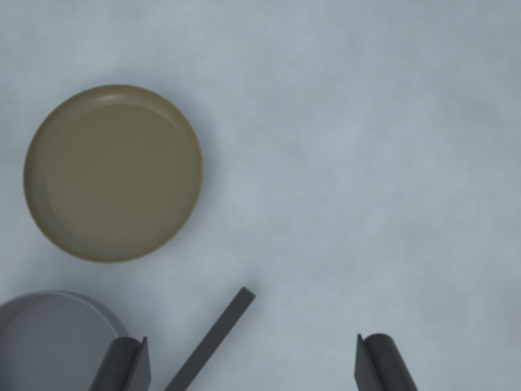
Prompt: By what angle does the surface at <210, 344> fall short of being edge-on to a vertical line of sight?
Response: 90 degrees

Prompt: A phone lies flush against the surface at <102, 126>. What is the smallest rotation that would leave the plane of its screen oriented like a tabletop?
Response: 0 degrees

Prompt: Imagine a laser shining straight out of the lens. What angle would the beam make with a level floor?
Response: 82 degrees

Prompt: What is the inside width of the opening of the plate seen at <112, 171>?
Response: 143 mm

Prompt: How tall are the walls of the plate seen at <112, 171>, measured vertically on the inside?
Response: 14 mm

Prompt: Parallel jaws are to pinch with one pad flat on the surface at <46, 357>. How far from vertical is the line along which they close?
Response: 0 degrees

